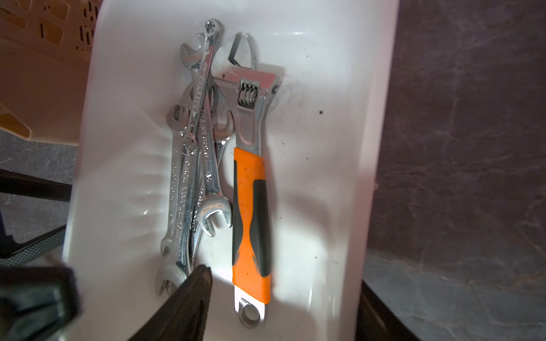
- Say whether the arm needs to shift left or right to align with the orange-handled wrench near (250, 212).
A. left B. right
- A
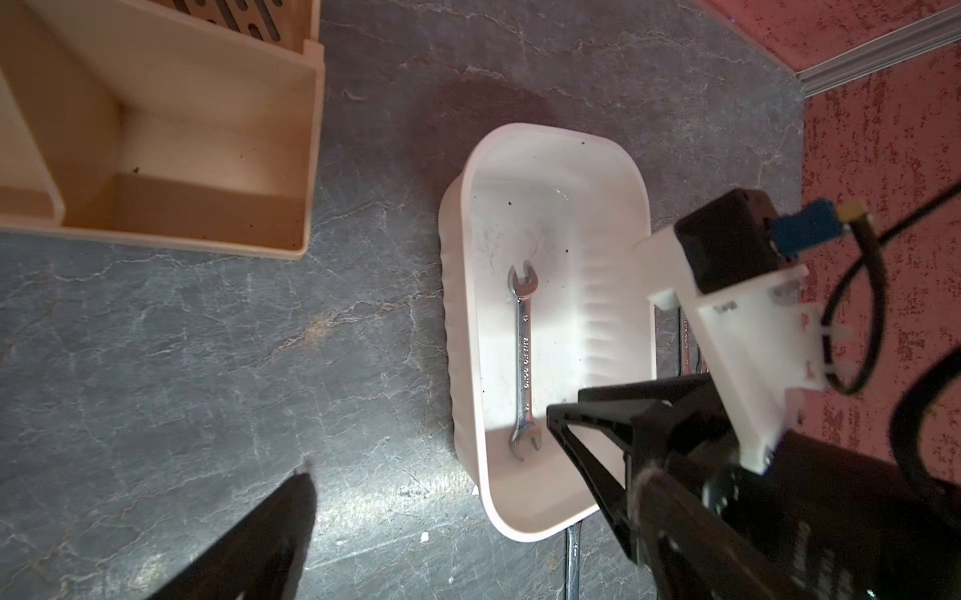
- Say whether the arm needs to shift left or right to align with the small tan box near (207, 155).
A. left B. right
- A
